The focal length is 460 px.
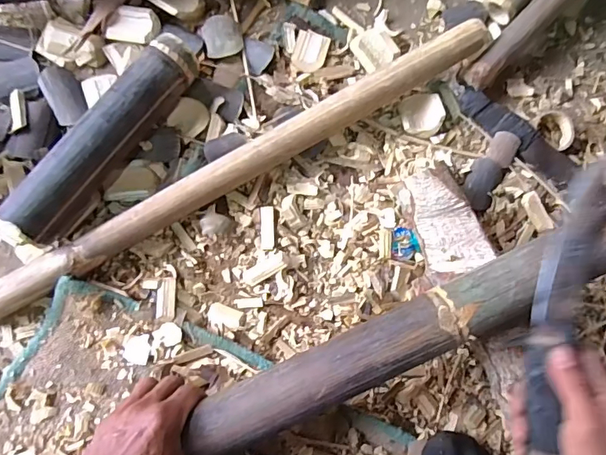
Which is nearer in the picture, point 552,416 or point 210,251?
point 552,416

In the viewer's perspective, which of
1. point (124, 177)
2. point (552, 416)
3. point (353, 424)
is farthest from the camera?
point (124, 177)

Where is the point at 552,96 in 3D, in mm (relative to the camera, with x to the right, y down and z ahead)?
(329, -169, 587)

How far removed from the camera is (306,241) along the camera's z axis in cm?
54.0

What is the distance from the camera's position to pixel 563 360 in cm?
37.2

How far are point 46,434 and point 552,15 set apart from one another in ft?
2.46

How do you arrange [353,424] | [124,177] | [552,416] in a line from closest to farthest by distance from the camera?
[552,416]
[353,424]
[124,177]

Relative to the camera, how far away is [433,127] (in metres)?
0.56

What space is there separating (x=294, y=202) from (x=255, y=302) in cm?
12.4

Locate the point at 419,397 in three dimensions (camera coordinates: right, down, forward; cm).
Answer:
(13.3, 19.4, 49.7)

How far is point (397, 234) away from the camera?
52.7 centimetres

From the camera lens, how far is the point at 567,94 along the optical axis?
1.931ft

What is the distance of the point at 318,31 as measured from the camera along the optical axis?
0.60 m

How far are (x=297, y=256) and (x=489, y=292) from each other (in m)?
0.22

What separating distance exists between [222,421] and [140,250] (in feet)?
0.73

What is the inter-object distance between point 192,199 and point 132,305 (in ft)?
0.43

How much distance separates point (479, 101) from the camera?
1.829 feet

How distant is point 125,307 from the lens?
0.51m

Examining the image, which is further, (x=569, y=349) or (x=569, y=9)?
(x=569, y=9)

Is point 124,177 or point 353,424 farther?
point 124,177

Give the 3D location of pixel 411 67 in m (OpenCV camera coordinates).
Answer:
(0.128, -0.183, 0.535)

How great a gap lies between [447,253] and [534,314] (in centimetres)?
11.8

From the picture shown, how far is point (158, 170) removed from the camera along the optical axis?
54.6 cm
